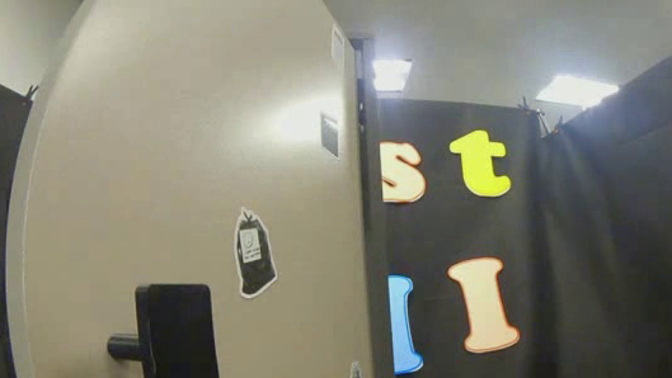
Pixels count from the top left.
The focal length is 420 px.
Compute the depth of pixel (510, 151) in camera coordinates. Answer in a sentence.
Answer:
The distance from the camera to pixel (510, 151) comes out to 1.37 m.
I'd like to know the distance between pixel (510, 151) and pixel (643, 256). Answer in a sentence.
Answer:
The distance separating pixel (510, 151) and pixel (643, 256) is roughly 0.67 m.
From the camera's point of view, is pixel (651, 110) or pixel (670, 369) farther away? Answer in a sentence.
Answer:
Between pixel (670, 369) and pixel (651, 110), the more distant from the lens is pixel (651, 110).
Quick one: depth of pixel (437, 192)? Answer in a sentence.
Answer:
The range from the camera to pixel (437, 192) is 1.29 m.
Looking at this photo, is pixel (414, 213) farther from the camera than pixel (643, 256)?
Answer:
yes
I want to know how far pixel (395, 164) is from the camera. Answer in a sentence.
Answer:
Looking through the camera, pixel (395, 164) is about 1.33 m away.
